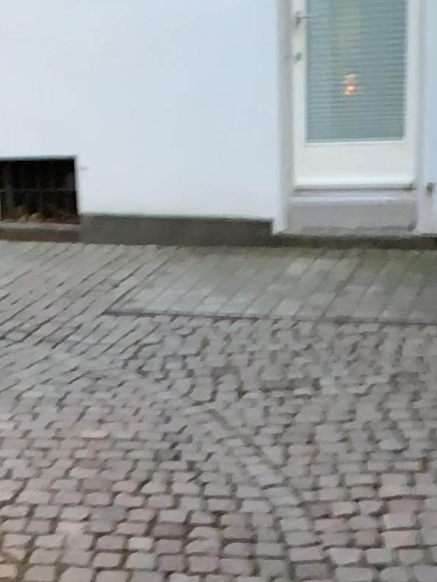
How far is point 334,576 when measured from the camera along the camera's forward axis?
3097mm

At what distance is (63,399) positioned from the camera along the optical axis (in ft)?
14.5

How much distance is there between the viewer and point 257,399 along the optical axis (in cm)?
436

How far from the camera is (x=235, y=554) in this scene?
3212 mm

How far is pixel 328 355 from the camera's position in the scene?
4704 mm
